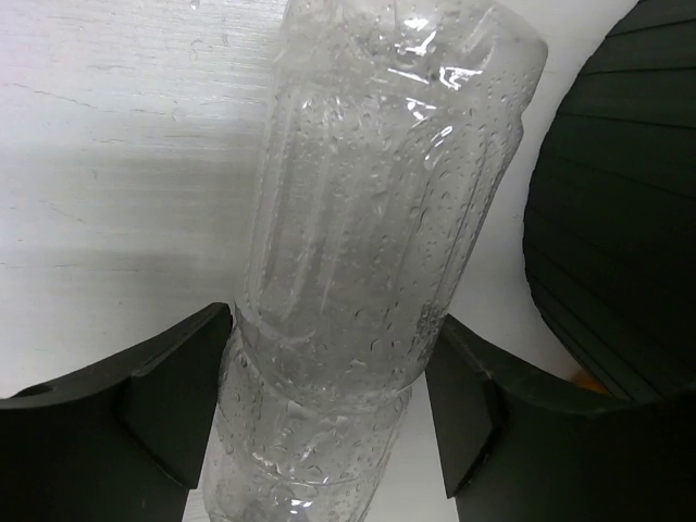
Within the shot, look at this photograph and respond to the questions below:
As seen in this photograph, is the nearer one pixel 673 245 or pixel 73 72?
pixel 673 245

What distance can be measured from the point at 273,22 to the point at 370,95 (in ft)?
0.19

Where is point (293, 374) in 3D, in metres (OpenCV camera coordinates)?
(-0.012, 0.029, 0.113)

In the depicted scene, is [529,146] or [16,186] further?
[529,146]

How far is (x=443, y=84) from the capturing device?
85mm

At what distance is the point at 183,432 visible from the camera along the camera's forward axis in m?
0.10

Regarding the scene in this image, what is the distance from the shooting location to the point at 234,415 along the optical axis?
0.12 meters

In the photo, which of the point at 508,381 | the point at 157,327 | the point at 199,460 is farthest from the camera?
the point at 157,327

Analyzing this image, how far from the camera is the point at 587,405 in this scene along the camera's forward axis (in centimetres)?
6.3

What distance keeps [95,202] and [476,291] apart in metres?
0.14

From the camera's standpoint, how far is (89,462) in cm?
6.4

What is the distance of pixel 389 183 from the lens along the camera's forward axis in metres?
0.09

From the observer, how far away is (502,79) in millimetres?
87

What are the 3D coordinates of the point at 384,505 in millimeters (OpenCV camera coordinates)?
(24, 127, 225)

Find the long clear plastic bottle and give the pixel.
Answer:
[381, 196]

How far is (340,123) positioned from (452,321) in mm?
66

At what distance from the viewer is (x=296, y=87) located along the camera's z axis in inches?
3.58

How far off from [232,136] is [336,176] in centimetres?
5.7
